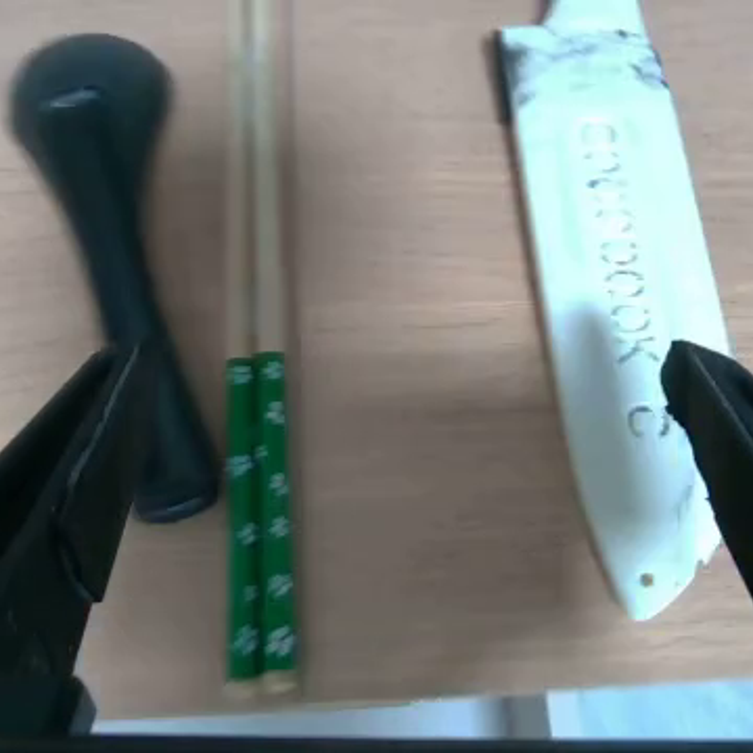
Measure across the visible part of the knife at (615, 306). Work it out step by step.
Physical span ≈ 4.4 cm
Endpoints: (544, 321), (716, 285)
Span in the image = √((716 − 544)² + (321 − 285)²) = 176 px
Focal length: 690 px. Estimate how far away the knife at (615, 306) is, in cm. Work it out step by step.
Depth = focal length × physical span / span in the image = 690 × 4.4 / 176 = 17.3 cm
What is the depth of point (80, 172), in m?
0.179
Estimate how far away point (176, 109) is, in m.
0.205
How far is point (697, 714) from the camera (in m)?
0.152
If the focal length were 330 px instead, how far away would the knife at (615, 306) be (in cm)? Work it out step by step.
Depth = focal length × physical span / span in the image = 330 × 4.4 / 176 = 8.3 cm
